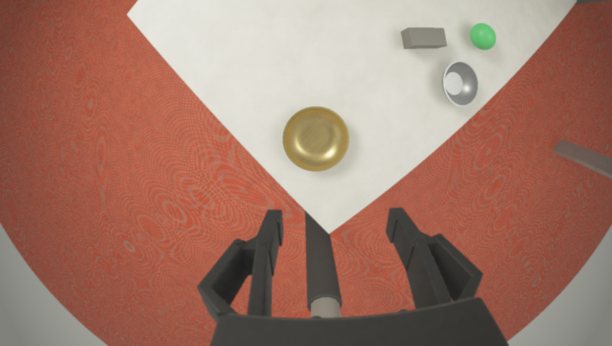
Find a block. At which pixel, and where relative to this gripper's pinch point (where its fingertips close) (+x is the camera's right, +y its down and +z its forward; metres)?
(423, 37), offset (0.177, -0.267, 0.151)

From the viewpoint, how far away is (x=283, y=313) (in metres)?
1.54

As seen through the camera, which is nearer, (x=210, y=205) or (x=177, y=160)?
(x=177, y=160)

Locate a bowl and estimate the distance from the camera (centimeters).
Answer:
(315, 138), 42.3 centimeters

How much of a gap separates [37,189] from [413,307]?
344.6cm

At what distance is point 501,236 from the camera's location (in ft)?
4.54

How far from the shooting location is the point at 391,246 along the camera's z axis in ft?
4.45

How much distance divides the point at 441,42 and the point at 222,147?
1042 millimetres

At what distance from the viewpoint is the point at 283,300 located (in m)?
1.50

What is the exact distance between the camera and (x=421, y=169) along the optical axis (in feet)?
3.92

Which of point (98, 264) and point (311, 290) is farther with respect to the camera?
point (98, 264)

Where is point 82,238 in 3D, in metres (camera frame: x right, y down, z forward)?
(-1.881, 0.556, 1.356)

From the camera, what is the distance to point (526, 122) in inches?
43.23

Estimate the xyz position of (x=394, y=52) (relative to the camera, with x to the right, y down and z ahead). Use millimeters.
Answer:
(158, -215, 375)

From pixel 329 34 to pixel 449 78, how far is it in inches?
9.58

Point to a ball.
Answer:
(483, 36)

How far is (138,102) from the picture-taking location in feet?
3.43

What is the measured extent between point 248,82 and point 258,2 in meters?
0.15

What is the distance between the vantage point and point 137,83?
3.311 feet

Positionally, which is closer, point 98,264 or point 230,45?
point 230,45
